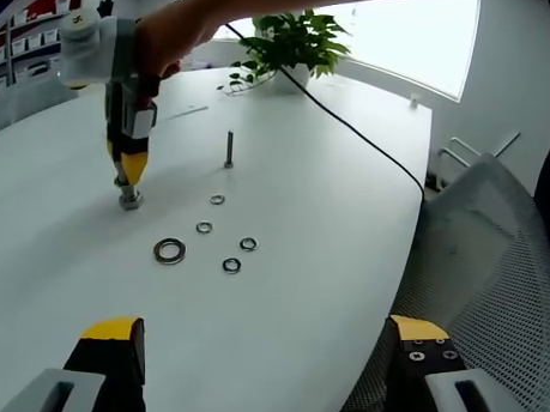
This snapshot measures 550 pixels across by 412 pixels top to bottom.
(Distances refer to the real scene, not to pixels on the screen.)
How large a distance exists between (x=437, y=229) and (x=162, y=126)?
1.868 feet

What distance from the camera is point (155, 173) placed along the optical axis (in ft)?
1.16

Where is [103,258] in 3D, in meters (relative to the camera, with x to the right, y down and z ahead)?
(-0.176, 0.054, 0.215)

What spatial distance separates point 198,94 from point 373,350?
852 millimetres

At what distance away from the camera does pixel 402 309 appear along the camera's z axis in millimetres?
219

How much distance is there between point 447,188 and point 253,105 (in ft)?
1.85

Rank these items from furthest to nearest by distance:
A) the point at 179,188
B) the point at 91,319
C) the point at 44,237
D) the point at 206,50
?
the point at 206,50 → the point at 179,188 → the point at 44,237 → the point at 91,319

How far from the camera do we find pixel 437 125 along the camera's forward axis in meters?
2.09

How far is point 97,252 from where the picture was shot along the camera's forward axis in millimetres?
219

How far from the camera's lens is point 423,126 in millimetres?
968

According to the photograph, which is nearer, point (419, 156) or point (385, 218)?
point (385, 218)

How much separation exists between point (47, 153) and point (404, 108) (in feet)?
5.14

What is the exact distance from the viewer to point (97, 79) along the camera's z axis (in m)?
0.16

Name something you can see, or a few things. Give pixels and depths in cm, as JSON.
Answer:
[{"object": "small bolt", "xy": [229, 149], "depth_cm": 38.1}]

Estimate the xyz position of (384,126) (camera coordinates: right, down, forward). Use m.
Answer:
(0.369, -0.267, 0.770)

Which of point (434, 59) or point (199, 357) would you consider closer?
point (199, 357)

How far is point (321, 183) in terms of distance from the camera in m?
0.39

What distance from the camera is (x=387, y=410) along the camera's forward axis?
0.225ft
